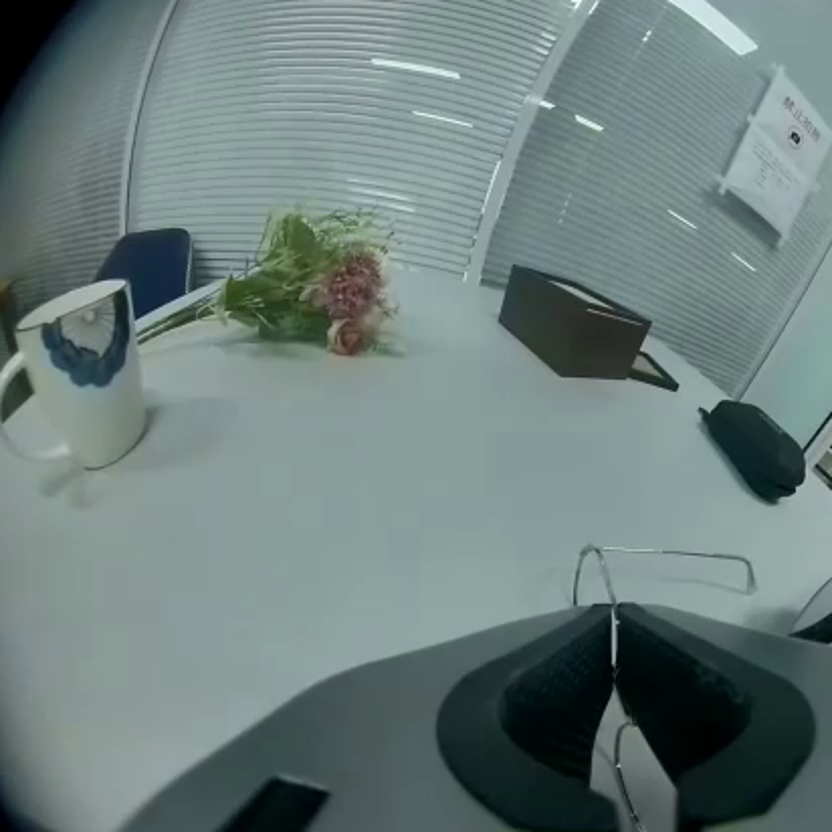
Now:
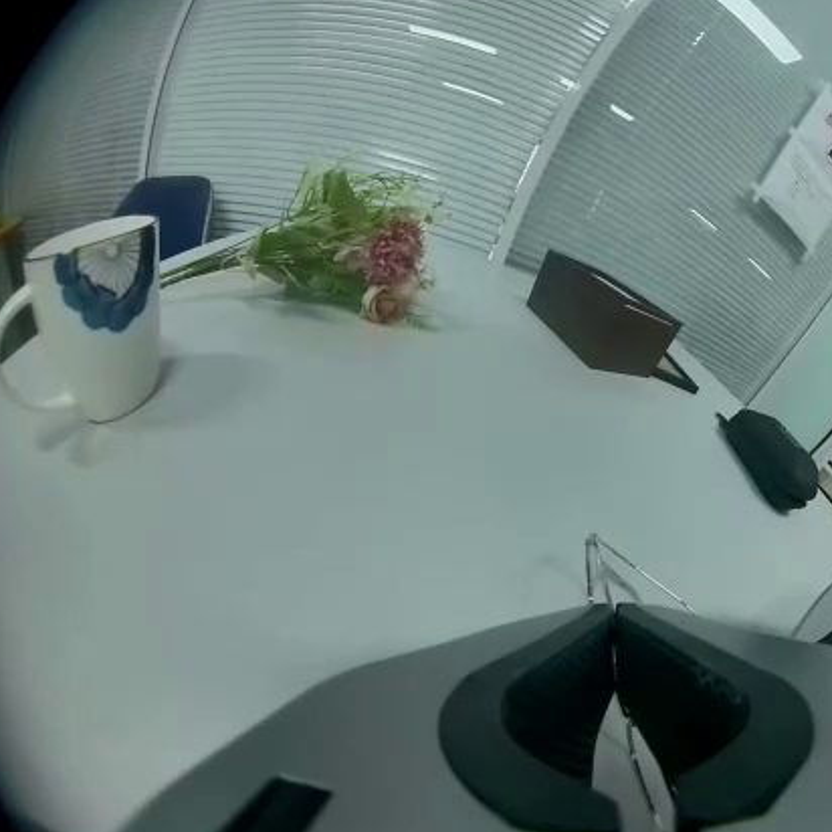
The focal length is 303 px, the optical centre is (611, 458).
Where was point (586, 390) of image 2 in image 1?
[562, 399]
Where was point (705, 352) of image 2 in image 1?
[693, 350]
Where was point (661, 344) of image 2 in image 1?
[633, 344]
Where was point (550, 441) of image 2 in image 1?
[514, 452]
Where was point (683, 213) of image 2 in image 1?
[652, 213]
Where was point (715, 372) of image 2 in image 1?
[704, 368]
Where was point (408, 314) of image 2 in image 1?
[374, 343]
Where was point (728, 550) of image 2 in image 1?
[710, 546]
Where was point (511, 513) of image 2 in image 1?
[469, 527]
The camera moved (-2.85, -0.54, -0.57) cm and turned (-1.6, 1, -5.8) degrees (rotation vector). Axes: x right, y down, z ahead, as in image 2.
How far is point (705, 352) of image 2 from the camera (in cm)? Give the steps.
In image 1: (693, 350)
Lens distortion: small
Corrected for the turn = (693, 350) rotated by (1.6, -1, 5.8) degrees = (699, 350)
Shift in x = 699 − 705 = -6 px, too small to triangulate
Depth ≈ 103.2 cm
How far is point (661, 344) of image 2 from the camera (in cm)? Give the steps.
In image 1: (633, 344)
Lens distortion: small
Corrected for the turn = (633, 344) rotated by (1.6, -1, 5.8) degrees = (640, 337)
Shift in x = 640 − 661 = -21 px
Pixels from centre = 640 − 611 = 29 px
Depth = (focal length × move right − pixels from centre × move ahead) / shift = (303 × (-2.85) − 29 × (-0.57)) / (-21) = (-863.55 − (-16.53)) / (-21) = -847.02 / (-21) = 40.3 cm
